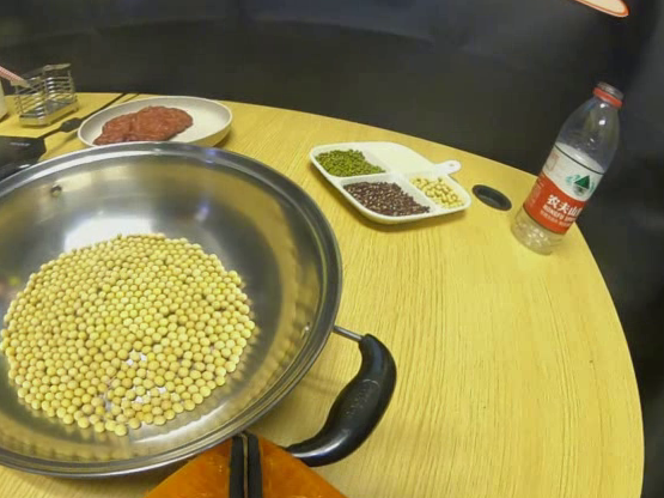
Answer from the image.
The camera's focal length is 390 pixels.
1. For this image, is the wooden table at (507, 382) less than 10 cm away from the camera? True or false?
False
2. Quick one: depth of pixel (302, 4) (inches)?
19.9 in
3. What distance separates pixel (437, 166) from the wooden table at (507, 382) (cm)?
31.4 cm
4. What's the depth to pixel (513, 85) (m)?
0.530 m
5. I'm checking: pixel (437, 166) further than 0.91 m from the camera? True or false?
False
